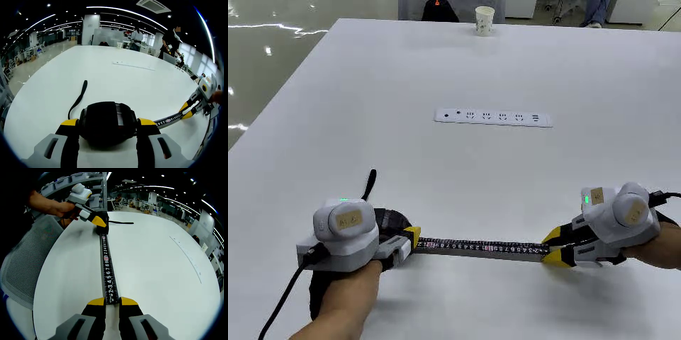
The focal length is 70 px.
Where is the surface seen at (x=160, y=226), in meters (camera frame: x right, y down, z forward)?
(0.323, -0.238, 0.389)

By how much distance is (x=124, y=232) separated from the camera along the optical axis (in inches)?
11.29

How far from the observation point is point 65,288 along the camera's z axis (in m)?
0.137

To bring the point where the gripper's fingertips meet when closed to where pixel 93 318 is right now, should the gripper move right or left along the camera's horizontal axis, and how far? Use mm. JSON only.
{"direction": "left", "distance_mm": 22}

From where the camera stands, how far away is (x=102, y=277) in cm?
16.0

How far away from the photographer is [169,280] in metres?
0.150

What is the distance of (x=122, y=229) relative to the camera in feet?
0.998

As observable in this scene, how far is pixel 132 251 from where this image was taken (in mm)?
215

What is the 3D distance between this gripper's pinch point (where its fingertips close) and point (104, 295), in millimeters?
24

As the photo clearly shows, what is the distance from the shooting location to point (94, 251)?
213 mm

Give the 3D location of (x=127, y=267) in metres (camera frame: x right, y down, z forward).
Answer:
(0.036, 0.015, 0.179)

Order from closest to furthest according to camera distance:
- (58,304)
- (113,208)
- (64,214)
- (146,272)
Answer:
1. (58,304)
2. (146,272)
3. (64,214)
4. (113,208)

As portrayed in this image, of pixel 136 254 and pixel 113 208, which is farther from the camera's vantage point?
pixel 113 208

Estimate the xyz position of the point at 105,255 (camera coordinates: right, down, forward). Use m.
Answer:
(-0.020, -0.016, 0.187)

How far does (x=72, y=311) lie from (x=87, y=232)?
0.942ft

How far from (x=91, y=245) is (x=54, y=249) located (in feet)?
0.528

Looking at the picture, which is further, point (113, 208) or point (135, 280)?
point (113, 208)

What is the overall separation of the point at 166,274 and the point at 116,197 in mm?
4842

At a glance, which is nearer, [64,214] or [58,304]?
[58,304]

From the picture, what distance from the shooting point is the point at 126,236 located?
0.270m

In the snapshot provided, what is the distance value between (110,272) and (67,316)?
13.7 centimetres

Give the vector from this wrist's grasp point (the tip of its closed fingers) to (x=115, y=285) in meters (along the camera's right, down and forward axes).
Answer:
(0.001, -0.017, 0.005)

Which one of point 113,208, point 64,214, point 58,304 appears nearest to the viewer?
point 58,304

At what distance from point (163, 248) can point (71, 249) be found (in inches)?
13.21

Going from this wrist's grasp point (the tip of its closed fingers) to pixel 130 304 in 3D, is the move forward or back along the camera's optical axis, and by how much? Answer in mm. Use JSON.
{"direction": "back", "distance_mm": 45}

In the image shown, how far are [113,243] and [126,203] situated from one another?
5.550 m

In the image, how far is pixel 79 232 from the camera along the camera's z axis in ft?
0.968
